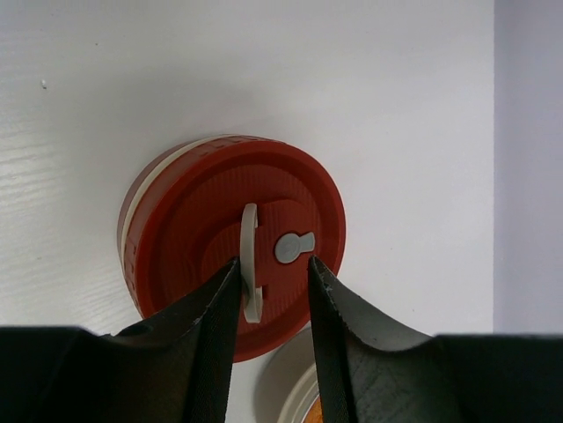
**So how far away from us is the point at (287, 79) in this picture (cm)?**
23.4 centimetres

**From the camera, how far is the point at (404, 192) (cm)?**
31.7 centimetres

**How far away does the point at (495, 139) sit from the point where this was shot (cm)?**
38.6 centimetres

